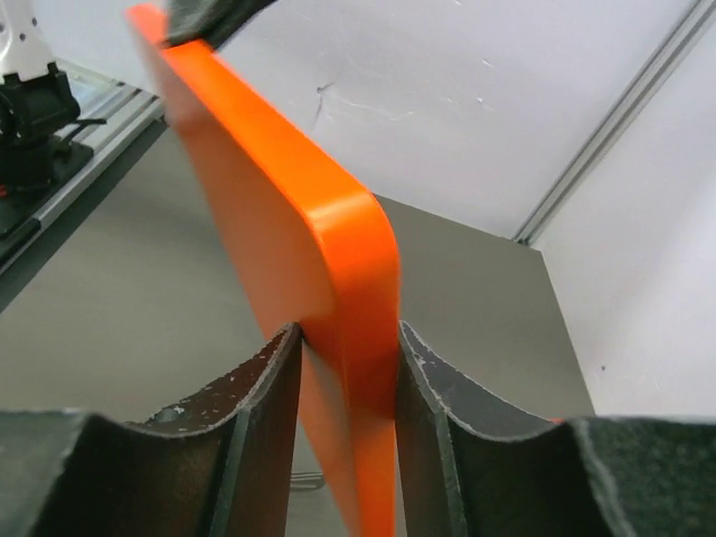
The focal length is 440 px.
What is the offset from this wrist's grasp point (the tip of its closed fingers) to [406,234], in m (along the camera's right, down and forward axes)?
(0.085, -0.083, 0.581)

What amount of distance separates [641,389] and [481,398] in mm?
569

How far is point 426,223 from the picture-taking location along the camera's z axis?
77.4 cm

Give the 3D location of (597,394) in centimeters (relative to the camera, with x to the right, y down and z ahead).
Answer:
(33.1, 16.8, 59.9)

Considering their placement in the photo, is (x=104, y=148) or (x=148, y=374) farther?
(x=104, y=148)

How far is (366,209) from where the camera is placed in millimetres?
100

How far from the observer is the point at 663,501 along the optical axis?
3.0 centimetres

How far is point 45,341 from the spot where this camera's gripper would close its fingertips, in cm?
39.6

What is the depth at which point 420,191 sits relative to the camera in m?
0.847

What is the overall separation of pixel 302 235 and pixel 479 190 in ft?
2.564

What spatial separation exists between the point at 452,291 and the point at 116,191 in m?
0.491

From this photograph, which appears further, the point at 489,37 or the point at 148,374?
the point at 489,37

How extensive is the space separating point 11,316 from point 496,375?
548 mm

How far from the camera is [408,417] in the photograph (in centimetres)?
10.5

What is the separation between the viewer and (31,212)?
497 mm

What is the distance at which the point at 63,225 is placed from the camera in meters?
0.521

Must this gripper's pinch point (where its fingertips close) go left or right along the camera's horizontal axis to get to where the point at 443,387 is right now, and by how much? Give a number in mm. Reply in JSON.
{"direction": "right", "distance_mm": 21}

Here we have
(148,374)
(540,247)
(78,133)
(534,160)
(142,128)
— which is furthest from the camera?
(540,247)

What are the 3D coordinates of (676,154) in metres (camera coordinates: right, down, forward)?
(0.432, -0.159, 0.588)

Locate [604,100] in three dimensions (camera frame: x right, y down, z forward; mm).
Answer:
(398, -277, 699)

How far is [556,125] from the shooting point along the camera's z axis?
736mm

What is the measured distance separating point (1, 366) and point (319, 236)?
433 millimetres

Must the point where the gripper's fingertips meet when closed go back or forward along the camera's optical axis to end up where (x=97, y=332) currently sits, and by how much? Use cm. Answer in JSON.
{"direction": "forward", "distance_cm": 28.6}

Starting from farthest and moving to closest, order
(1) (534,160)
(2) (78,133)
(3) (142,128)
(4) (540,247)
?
(4) (540,247)
(1) (534,160)
(3) (142,128)
(2) (78,133)

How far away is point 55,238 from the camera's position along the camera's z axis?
50.3 cm

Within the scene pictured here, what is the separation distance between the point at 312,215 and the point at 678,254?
605 mm
